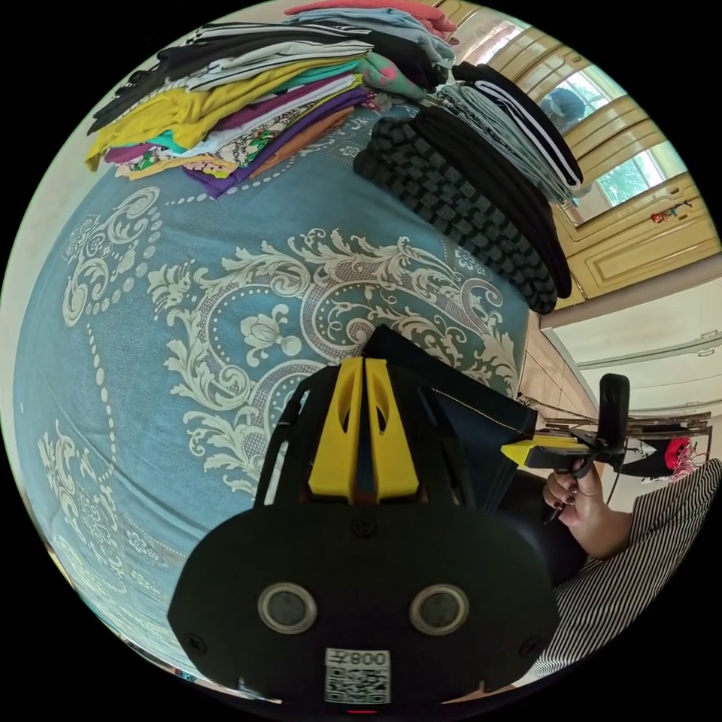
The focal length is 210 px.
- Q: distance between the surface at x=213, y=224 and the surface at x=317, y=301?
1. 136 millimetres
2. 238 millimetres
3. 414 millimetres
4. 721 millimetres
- 2
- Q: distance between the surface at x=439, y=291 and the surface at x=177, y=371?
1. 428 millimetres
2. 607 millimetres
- 1
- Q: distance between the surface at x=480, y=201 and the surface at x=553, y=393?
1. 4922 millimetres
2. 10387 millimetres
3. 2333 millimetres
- 3
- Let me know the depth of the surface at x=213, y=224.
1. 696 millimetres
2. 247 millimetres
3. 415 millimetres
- 2
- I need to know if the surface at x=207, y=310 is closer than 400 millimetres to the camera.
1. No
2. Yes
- 2
